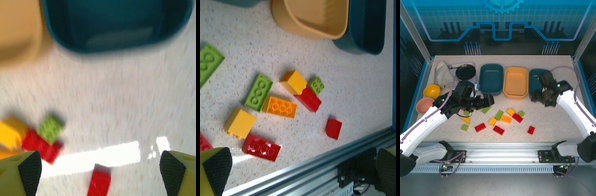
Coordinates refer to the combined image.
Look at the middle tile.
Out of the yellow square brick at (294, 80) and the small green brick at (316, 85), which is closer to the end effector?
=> the yellow square brick
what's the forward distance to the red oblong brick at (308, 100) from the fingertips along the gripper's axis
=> 23.8 cm
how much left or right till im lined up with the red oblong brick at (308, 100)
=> right 1.0 cm
